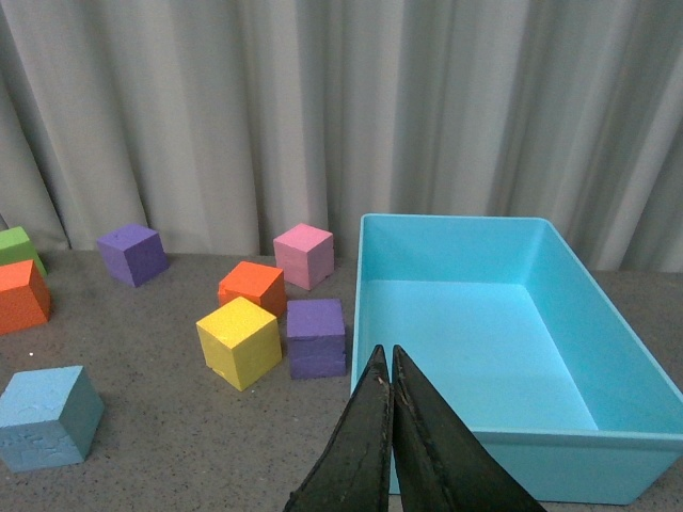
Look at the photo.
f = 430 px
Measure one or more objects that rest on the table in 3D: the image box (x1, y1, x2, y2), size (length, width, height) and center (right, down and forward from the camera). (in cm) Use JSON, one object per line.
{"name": "yellow cube", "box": [196, 297, 282, 391], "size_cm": [6.0, 5.8, 6.8], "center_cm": [-10.5, 9.8, 44.6]}
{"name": "purple cube", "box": [287, 299, 346, 379], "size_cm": [5.7, 5.6, 6.5], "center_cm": [-2.6, 9.3, 45.7]}

